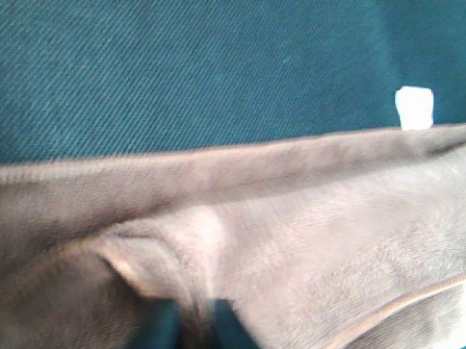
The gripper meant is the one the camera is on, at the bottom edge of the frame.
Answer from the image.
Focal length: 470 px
**How far would my fingertips travel in a straight line to get to the towel at (349,245)?
[1] 21 centimetres
[2] 9 centimetres
[3] 14 centimetres**
[3]

**Need depth of the tag from the camera.
[1] 48 centimetres
[2] 73 centimetres
[3] 31 centimetres**
[3]

**In the gripper's own coordinates, how far up or down is the tag from its approach axis?
[1] up by 3 centimetres
[2] down by 3 centimetres**
[1]

**is the tag on the gripper's right side
[1] No
[2] Yes**
[2]

